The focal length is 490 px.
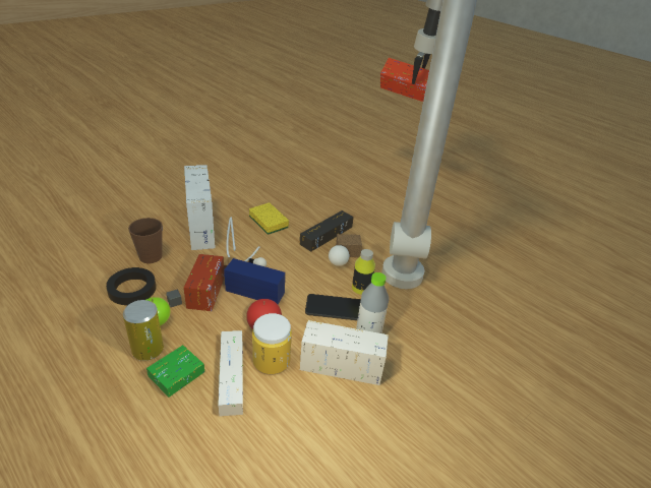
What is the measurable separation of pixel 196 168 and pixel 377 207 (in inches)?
22.98

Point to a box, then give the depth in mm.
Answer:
[204, 283], 1157 mm

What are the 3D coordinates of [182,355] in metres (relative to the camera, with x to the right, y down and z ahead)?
(-0.300, 0.234, 1.034)

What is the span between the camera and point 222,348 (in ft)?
3.433

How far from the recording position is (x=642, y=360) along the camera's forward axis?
1.163 meters

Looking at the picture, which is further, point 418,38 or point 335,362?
point 418,38

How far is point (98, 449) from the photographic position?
0.886 meters

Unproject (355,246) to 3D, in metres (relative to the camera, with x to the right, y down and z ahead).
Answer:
(0.083, 0.007, 1.368)

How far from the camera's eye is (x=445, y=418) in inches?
39.15

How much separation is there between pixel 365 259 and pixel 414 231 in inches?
5.49

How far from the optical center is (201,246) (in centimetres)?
136.1

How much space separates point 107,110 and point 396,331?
1.594 meters

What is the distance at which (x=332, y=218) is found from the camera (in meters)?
1.469

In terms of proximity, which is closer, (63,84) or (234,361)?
(234,361)

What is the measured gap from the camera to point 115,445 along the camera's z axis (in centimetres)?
89.5

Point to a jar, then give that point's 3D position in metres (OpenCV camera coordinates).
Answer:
(272,344), at (-0.107, 0.202, 0.992)

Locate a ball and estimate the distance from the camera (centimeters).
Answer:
(339, 255), 131.9 centimeters

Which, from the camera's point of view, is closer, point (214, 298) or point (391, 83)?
point (214, 298)

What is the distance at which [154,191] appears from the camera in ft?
5.204

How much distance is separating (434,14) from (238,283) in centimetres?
91.0
